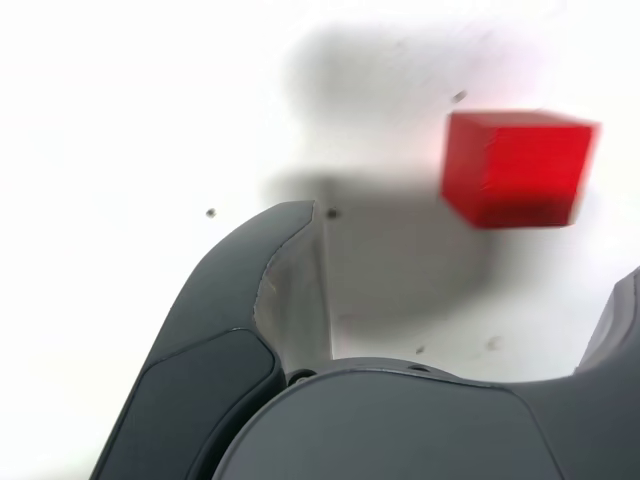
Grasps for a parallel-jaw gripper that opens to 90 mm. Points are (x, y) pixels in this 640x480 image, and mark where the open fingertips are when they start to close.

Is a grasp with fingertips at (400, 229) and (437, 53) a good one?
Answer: No

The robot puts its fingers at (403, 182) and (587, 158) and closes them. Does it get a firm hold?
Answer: Yes

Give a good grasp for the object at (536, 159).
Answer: [[458, 239], [519, 72]]

